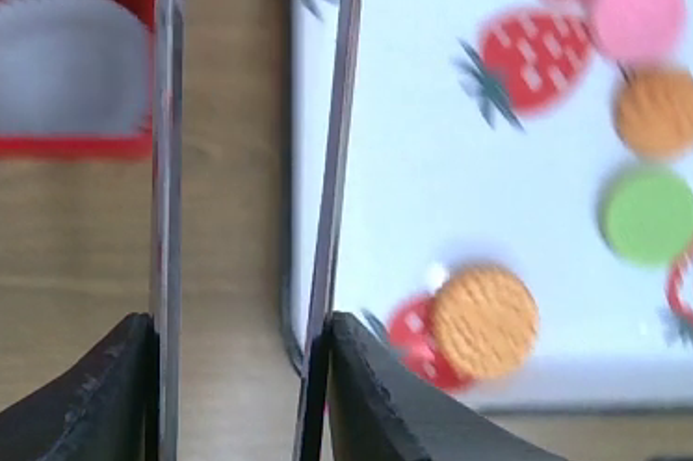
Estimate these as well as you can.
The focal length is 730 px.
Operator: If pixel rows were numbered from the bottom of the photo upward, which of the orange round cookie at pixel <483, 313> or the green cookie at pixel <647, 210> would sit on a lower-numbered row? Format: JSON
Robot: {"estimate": "the orange round cookie"}
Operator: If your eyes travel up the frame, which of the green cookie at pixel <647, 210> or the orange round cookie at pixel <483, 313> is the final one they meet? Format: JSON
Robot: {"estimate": "the green cookie"}
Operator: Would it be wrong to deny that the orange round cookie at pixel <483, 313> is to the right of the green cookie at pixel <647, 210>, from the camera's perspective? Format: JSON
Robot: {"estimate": "no"}
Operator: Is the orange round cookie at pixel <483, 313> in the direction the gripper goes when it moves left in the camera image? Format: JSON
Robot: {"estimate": "no"}
